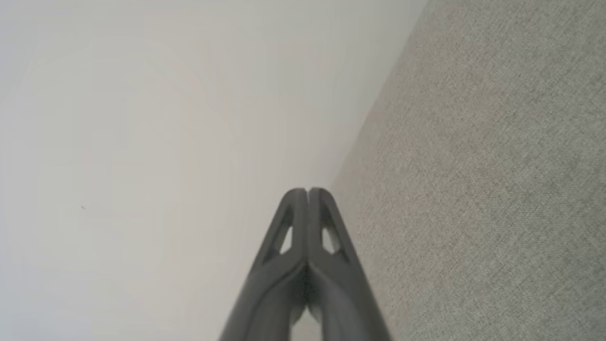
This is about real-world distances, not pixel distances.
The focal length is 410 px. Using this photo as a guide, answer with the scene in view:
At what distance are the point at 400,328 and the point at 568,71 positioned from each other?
0.166m

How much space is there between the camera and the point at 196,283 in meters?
0.898

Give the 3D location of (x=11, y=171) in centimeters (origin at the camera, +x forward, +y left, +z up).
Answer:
(68.6, 49.0, -0.3)

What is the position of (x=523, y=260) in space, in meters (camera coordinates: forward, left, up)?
(0.179, -0.094, -0.039)

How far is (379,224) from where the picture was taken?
0.305 meters

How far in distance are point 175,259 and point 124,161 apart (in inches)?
10.01

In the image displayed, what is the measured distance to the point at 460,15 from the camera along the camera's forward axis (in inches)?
10.62

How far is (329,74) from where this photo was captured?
2.015 ft

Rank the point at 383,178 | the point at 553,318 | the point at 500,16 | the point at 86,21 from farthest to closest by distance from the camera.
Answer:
1. the point at 86,21
2. the point at 383,178
3. the point at 500,16
4. the point at 553,318

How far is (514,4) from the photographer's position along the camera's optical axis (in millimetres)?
217

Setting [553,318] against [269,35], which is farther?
[269,35]

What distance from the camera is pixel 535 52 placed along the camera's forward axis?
195 mm

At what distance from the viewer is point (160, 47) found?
56.8cm

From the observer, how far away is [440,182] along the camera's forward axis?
24.4 cm

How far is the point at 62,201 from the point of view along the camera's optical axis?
732mm

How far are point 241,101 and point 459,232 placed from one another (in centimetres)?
47.2

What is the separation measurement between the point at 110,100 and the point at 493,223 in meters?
0.580

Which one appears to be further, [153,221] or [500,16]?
[153,221]

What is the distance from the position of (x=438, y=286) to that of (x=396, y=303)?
0.041 m

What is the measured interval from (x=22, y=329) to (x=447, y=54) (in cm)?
110.4

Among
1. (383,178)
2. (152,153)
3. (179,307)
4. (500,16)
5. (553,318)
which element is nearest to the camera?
(553,318)

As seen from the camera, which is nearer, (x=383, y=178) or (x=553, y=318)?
(x=553, y=318)

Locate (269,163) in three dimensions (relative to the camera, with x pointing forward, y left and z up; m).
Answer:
(0.714, 0.058, 0.012)
